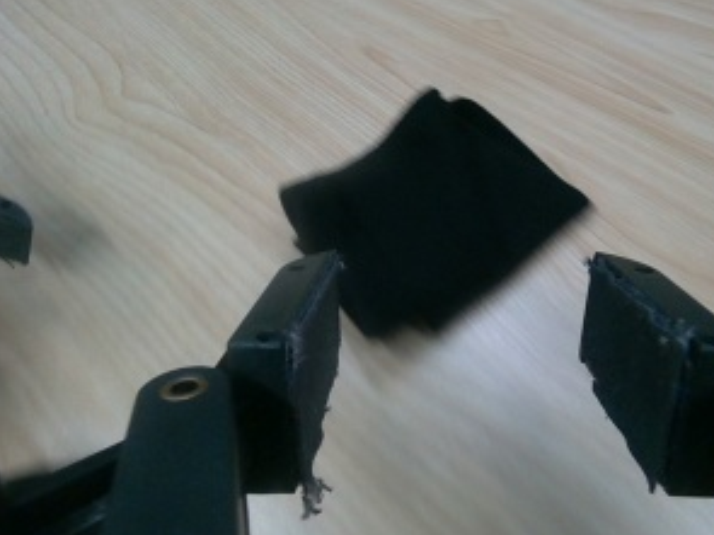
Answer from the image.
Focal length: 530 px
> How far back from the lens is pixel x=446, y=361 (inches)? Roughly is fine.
7 inches.
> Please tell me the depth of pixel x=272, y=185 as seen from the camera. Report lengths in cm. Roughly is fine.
24 centimetres.
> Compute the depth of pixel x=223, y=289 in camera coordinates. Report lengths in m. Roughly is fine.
0.21 metres.
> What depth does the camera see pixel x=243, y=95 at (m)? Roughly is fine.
0.27 metres.
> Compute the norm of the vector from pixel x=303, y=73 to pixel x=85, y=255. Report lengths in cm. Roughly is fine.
14 centimetres.
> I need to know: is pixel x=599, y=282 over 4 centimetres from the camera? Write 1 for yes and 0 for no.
1
